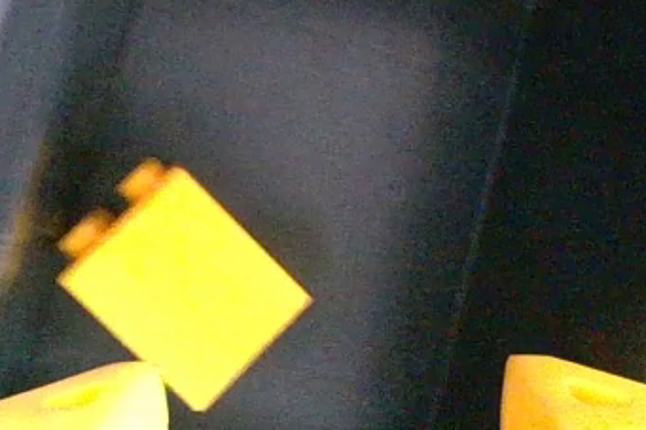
(1) If the yellow lego at (x=169, y=271) must leave the photo by the nearest side, which way does it travel, left or right?
Solution: Left.
(2) Trimming one side off the image so that the black bin at (x=444, y=6) stays in, which side goes, the left or right?
Solution: Left.
